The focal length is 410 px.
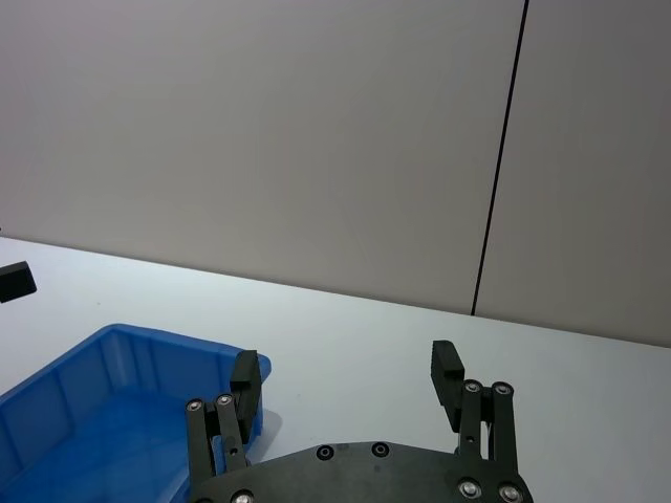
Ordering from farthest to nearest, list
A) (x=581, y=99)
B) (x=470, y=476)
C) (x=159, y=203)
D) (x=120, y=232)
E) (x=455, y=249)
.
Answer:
(x=120, y=232), (x=159, y=203), (x=455, y=249), (x=581, y=99), (x=470, y=476)

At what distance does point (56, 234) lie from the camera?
2.461 ft

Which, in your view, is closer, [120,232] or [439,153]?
[439,153]

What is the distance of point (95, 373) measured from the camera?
0.386 meters

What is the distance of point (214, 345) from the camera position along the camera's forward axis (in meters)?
0.380

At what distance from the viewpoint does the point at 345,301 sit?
1.951 ft

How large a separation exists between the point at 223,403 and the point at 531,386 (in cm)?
40.2

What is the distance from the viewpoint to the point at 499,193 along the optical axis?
505 mm

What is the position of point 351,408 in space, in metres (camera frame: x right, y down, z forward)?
(0.018, 0.155, 0.409)

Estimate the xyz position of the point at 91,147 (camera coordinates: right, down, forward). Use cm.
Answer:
(-38.4, -16.6, 64.9)

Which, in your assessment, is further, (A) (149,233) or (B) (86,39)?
(A) (149,233)

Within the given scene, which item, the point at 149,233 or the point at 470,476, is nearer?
the point at 470,476

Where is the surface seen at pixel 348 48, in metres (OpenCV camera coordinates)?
(0.018, -0.246, 0.496)

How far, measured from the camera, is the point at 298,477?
0.323 feet

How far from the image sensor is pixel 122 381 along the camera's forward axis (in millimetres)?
412

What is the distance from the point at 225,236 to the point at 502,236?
404 mm

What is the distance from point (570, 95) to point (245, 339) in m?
0.464

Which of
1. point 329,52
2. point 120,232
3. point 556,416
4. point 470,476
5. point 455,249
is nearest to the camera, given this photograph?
point 470,476

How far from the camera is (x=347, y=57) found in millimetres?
500

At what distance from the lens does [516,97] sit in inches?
18.19

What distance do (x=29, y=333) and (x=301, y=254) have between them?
14.21 inches

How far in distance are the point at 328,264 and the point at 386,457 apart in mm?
515

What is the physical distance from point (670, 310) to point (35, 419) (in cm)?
67.1
